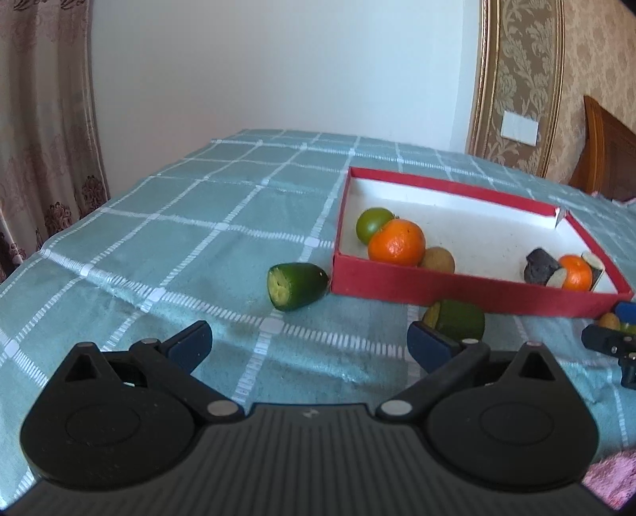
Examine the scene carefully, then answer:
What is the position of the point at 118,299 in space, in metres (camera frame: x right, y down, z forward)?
(-0.142, 0.035, 0.184)

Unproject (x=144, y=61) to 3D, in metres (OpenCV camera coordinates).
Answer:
(-0.514, -0.588, 0.667)

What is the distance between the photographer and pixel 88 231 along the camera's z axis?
26.5 cm

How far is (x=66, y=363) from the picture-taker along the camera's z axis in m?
0.065

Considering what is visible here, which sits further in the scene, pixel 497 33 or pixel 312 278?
pixel 497 33

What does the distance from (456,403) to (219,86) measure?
91.8cm

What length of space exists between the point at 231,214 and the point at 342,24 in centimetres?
73.4

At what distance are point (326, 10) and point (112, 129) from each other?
0.770 meters

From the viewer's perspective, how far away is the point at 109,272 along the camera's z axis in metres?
0.207

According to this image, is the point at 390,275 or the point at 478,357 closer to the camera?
the point at 478,357

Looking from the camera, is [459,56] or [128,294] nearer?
[128,294]

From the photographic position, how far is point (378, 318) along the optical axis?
0.188 metres

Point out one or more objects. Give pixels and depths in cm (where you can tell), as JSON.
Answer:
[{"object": "green fruit", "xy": [372, 224]}, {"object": "teal checked cloth", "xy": [179, 222], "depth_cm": 28.2}, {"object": "red box", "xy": [457, 288], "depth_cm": 17.9}]

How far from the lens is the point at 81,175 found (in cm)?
76.5

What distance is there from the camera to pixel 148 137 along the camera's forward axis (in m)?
0.804

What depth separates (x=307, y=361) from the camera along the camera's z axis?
0.521 ft

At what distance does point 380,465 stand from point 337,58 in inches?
35.65

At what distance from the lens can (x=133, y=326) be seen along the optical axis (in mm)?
164
